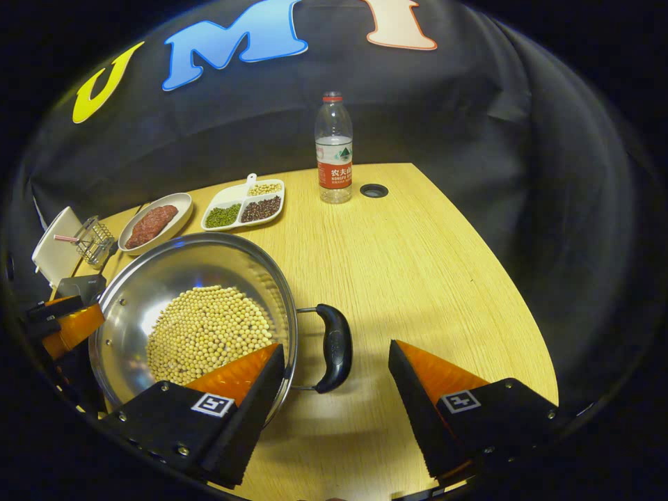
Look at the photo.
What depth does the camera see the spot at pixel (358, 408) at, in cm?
15.4 centimeters
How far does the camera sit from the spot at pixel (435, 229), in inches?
13.0 inches
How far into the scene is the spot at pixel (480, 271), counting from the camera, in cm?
26.0 centimeters
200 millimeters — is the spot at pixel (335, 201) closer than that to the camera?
No
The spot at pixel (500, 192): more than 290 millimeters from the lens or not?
Yes
